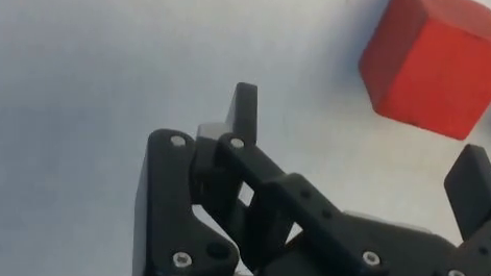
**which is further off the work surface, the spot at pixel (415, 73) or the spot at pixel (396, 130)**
The spot at pixel (415, 73).

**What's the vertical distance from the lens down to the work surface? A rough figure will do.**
Roughly 302 millimeters.

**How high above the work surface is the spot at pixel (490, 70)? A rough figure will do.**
Roughly 51 millimeters.

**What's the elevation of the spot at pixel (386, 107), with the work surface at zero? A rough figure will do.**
Roughly 48 millimeters.

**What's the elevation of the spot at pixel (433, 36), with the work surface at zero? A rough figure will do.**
Roughly 51 millimeters.

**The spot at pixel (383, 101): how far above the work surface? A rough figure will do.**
Roughly 48 millimeters.

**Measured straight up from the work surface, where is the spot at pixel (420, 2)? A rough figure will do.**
Roughly 37 millimeters.

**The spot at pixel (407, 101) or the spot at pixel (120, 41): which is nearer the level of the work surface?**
The spot at pixel (120, 41).

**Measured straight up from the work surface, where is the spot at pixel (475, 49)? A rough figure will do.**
Roughly 52 millimeters.

